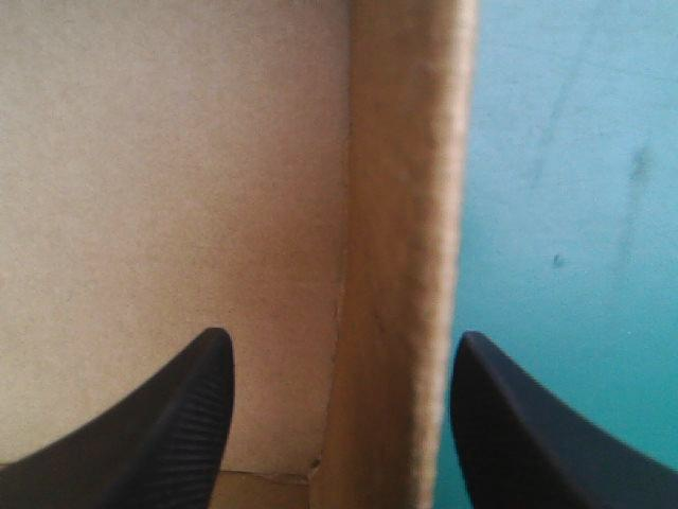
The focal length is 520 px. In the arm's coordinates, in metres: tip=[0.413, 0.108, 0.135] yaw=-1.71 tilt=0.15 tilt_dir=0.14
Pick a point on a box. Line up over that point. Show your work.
Box: pixel (241, 167)
Where the gripper would land: (347, 300)
Offset right in the picture ≈ -0.033 m
Offset up in the picture ≈ 0.041 m
Picture right, in the arm's axes = (cos(yaw), sin(yaw)) = (cos(-1.71), sin(-1.71)) = (-0.139, -0.990)
Picture up, in the arm's axes = (-sin(yaw), cos(yaw)) = (0.990, -0.139)
Move = offset right · picture right + offset up · picture up = -0.033 · (-0.139, -0.990) + 0.041 · (0.990, -0.139) = (0.045, 0.027) m
Target = tip + move = (0.413, 0.108) + (0.045, 0.027) = (0.458, 0.135) m
Distance to move = √(0.045² + 0.027²) = 0.052 m
Lined up before the move (within 0.02 m)? 0.052 ≥ 0.02, so no
